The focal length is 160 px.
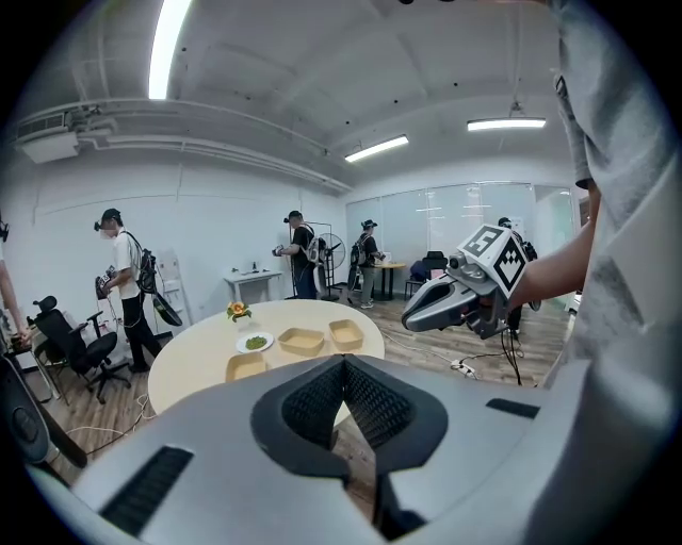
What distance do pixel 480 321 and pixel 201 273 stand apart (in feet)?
10.400

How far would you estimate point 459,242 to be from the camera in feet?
9.222

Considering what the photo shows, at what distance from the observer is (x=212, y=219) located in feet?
7.303

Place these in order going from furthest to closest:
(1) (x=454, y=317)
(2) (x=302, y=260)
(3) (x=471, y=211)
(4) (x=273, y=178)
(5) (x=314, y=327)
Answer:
(4) (x=273, y=178), (3) (x=471, y=211), (2) (x=302, y=260), (5) (x=314, y=327), (1) (x=454, y=317)

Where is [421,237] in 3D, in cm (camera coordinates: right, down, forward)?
(178.3, -82.5, 329.0)

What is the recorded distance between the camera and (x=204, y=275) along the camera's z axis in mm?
2195

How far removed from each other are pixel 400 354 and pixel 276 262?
2.817 meters

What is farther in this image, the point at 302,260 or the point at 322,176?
the point at 322,176

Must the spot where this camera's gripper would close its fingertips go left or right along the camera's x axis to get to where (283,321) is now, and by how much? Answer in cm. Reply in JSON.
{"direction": "left", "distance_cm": 30.2}

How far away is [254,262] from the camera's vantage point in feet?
9.236

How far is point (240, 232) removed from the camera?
2.628 metres

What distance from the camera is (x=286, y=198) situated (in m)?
3.275

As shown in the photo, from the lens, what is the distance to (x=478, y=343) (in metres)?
1.492

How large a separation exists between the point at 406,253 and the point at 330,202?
247.9 centimetres

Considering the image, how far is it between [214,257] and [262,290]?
1.052m

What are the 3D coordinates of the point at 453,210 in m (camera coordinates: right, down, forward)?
(2.310, -1.336, 2.780)

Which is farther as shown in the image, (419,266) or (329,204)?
(329,204)

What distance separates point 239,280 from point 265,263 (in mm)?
874

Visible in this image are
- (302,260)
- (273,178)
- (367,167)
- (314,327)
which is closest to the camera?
(314,327)

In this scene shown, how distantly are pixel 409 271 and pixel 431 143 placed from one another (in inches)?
116.91

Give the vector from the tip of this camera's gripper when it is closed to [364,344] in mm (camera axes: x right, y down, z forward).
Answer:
(86, 215, 481)

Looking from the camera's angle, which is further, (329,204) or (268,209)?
(329,204)

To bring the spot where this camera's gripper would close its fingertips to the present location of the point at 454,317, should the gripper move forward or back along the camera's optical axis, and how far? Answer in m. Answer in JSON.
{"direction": "forward", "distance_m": 0.076}

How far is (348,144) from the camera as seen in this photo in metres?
3.160

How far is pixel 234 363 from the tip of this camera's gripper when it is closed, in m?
0.536

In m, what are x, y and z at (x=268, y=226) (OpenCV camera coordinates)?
(-1.469, -0.997, 3.033)

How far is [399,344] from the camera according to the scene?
1759 millimetres
